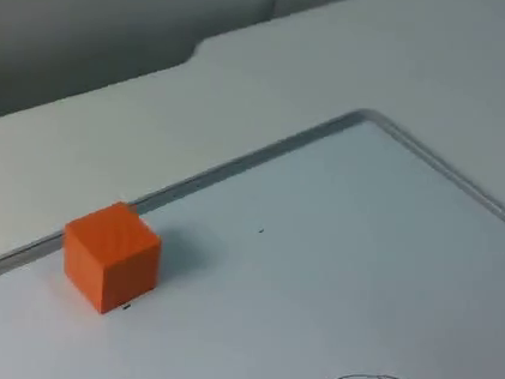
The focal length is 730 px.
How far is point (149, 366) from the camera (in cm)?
49.6
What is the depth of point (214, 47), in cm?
81.3
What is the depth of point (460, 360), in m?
0.530
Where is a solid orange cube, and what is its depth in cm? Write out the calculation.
Position in the image: (110, 248)
Endpoints: (91, 214), (133, 297)
Apparent size = sqrt((133 - 91)^2 + (297 - 214)^2) = 93 px
True size ≈ 6.8 cm
Depth = focal length * true size / apparent size = 730 * 6.8 / 93 = 53.4 cm
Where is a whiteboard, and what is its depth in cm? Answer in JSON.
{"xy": [337, 260], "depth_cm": 58.8}
